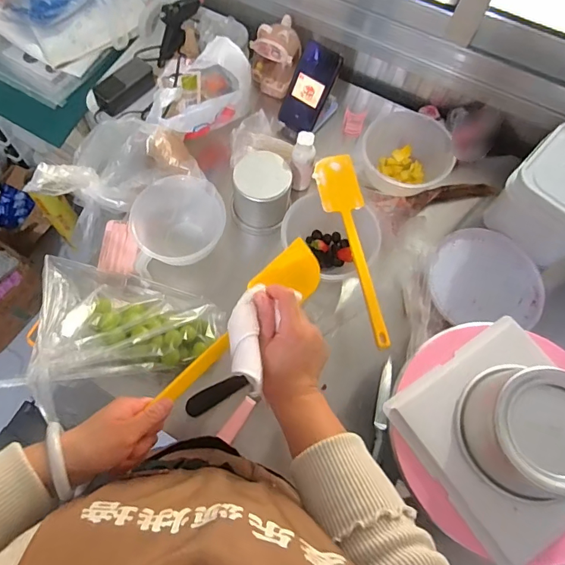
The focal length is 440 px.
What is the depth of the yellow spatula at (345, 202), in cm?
69.9
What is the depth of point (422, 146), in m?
0.78
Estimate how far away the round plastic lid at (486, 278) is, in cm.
76.3
